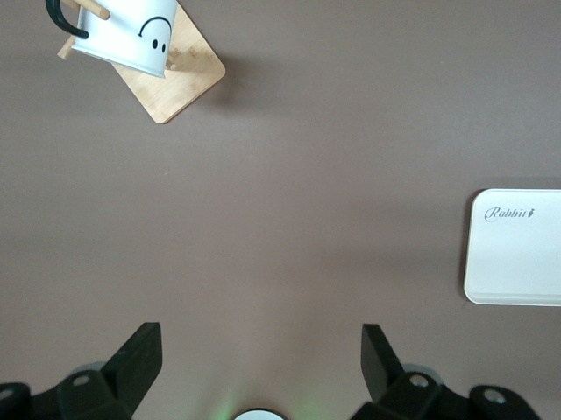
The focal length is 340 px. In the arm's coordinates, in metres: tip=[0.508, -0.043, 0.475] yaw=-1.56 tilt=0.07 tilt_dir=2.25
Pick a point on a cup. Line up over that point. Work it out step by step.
Cup: at (133, 38)
Spot straight below the gripper: (291, 213)
Error right in the picture ≈ -0.140 m
Error up in the picture ≈ 0.212 m
Picture right, in the arm's axes = (cos(yaw), sin(yaw)) = (cos(-1.56), sin(-1.56)) = (0.011, -1.000)
Picture up, in the arm's axes = (-sin(yaw), cos(yaw)) = (1.000, 0.011)
Move = error right × picture right + error up × picture up = -0.140 × (0.011, -1.000) + 0.212 × (1.000, 0.011) = (0.210, 0.142) m
Goal = tip + move = (0.508, -0.043) + (0.210, 0.142) = (0.718, 0.099) m
Distance to move = √(0.210² + 0.142²) = 0.254 m
Lined up already (within 0.02 m)? 0.254 ≥ 0.02, so no
